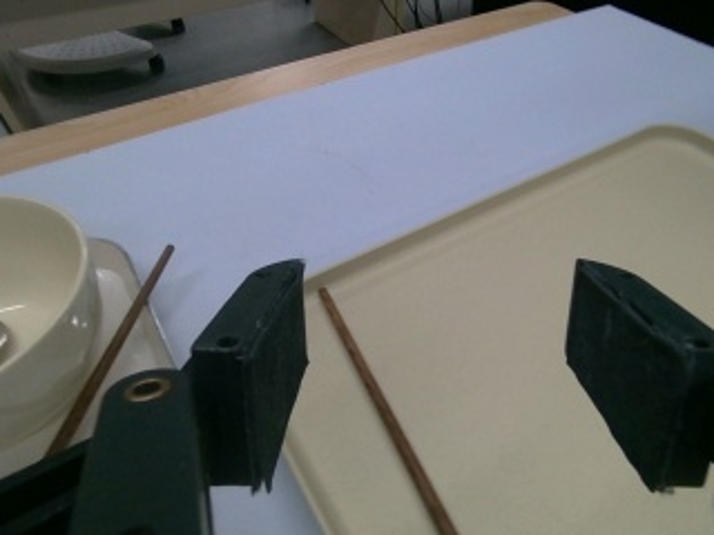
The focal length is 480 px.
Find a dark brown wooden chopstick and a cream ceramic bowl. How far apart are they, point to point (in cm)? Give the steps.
Dark brown wooden chopstick: pixel (411, 460), depth ≈ 20.4 cm
Cream ceramic bowl: pixel (3, 268), depth ≈ 23.3 cm
Difference across the image ≈ 21.3 cm
Depth difference = 23.3 − 20.4 = 2.9 cm
Distance = √(difference across the image² + depth difference²) = √(21.3² + 2.9²) = 21.5 cm
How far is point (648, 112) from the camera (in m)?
0.42
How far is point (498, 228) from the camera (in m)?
0.31
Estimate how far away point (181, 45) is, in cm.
179.2
